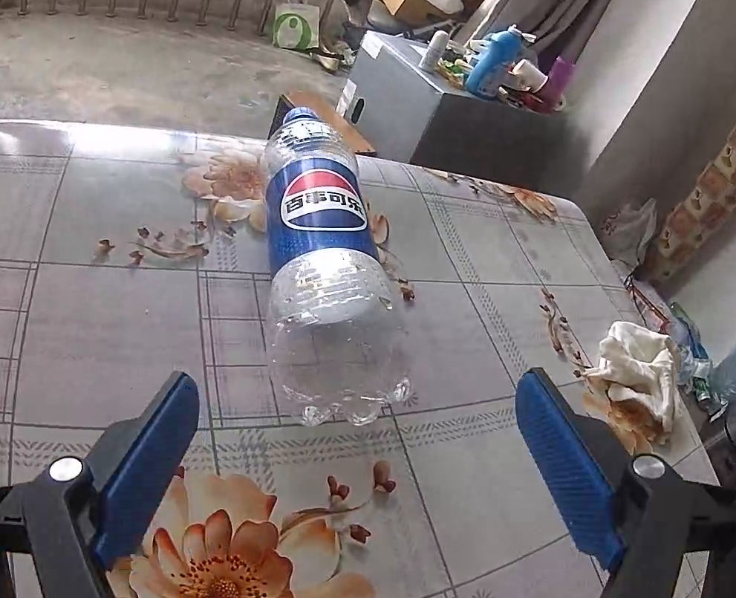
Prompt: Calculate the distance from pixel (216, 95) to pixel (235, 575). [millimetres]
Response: About 1504 millimetres.

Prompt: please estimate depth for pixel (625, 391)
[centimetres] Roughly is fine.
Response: About 32 centimetres.

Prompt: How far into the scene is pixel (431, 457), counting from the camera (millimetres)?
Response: About 237 millimetres.

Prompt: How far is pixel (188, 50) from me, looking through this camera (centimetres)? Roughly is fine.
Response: About 152 centimetres.

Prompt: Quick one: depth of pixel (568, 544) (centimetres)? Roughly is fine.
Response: About 23 centimetres.

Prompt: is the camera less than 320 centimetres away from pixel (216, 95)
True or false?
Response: True.

